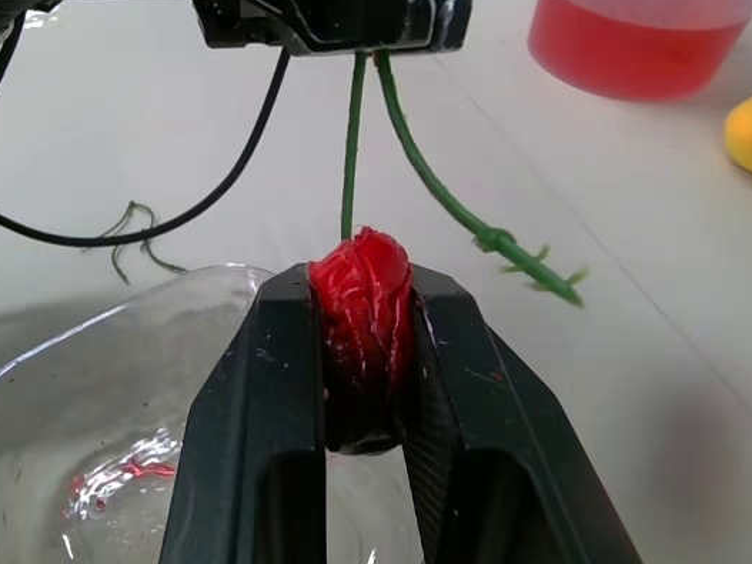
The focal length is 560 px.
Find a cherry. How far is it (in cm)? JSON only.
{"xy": [358, 291], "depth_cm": 7.7}
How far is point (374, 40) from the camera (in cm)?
7.2
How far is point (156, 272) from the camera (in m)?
0.344
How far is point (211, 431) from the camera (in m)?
0.062
